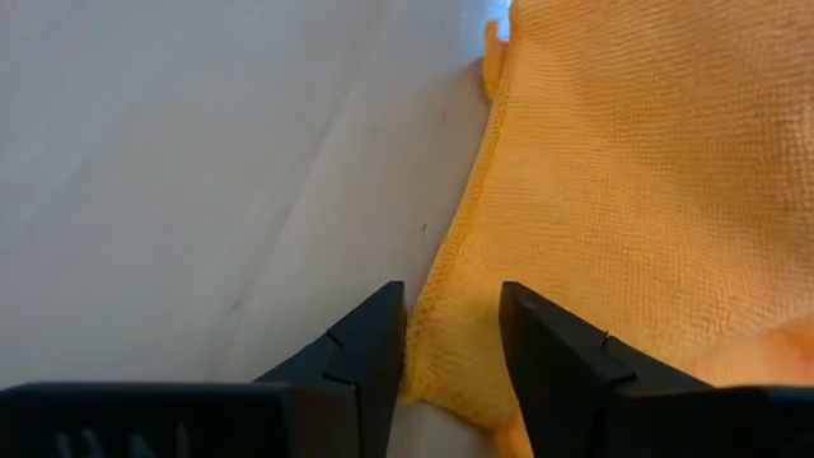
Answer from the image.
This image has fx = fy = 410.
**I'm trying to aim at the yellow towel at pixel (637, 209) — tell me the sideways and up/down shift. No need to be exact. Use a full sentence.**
Before approaching the yellow towel at pixel (637, 209), the arm must first move 2 in to the right and 1 in up.

